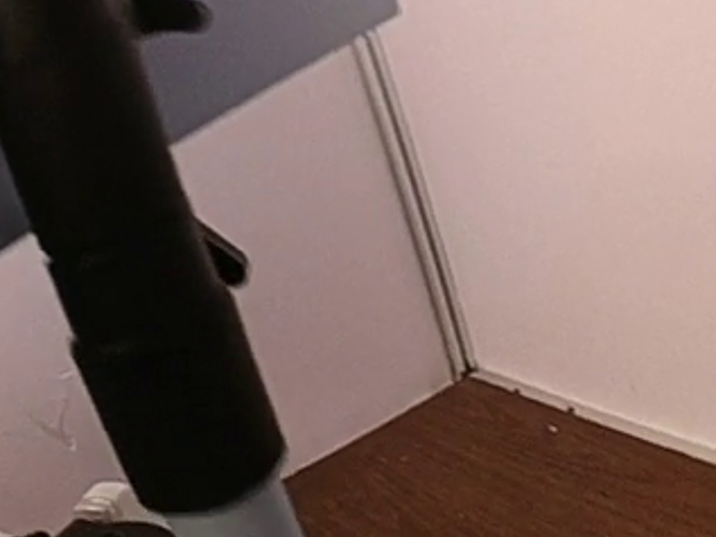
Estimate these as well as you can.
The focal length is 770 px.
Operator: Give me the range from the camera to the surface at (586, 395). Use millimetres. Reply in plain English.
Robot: The distance from the camera to the surface at (586, 395) comes out to 856 mm.
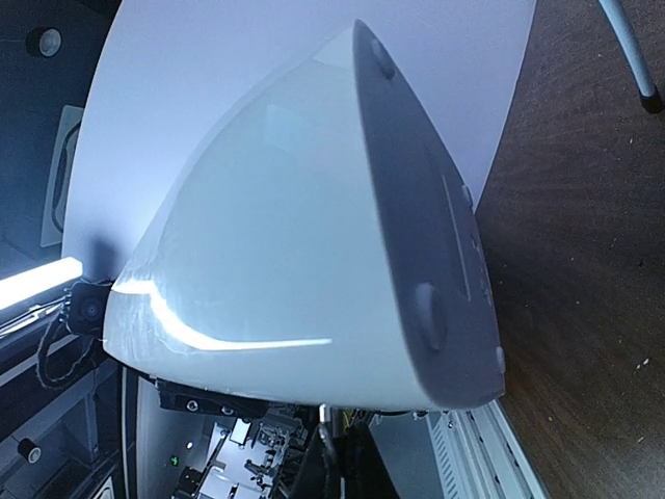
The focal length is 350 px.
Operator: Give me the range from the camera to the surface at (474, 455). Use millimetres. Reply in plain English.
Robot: The distance from the camera to the surface at (474, 455) comes out to 316 mm.
